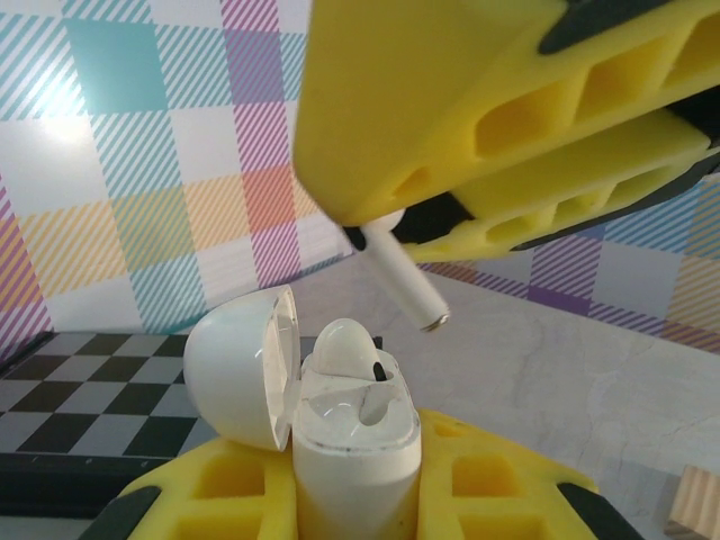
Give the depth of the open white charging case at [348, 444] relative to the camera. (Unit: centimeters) 6.0 cm.
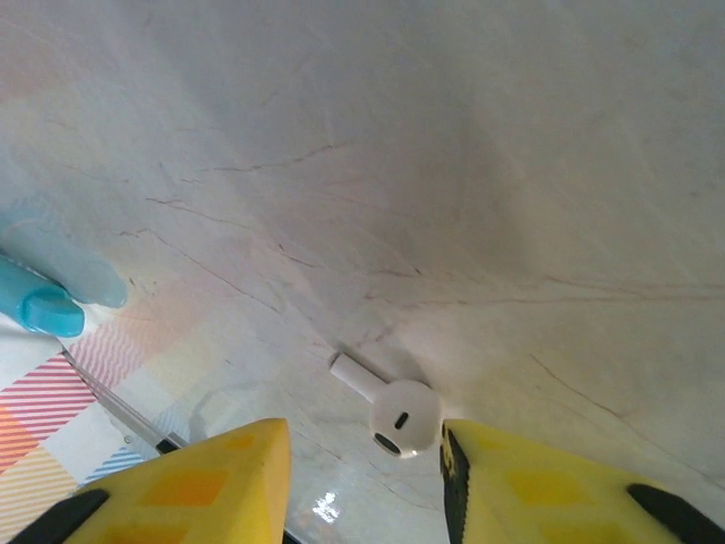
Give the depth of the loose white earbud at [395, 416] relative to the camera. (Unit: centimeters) 9.1 cm.
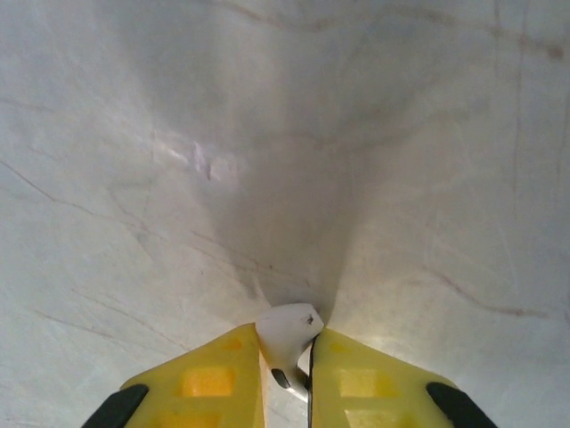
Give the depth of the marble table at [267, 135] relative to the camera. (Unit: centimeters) 6.7 cm.
